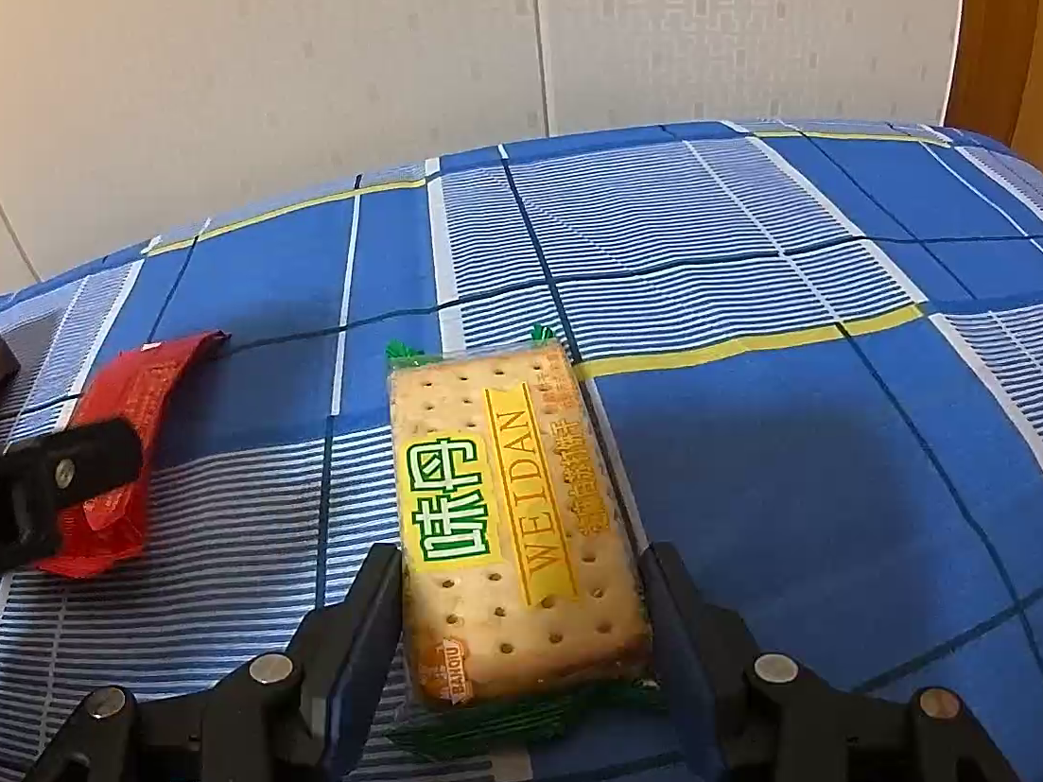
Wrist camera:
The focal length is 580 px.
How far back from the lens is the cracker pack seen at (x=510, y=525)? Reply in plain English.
Around 120 mm.
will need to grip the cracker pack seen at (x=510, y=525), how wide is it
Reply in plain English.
Approximately 46 mm.
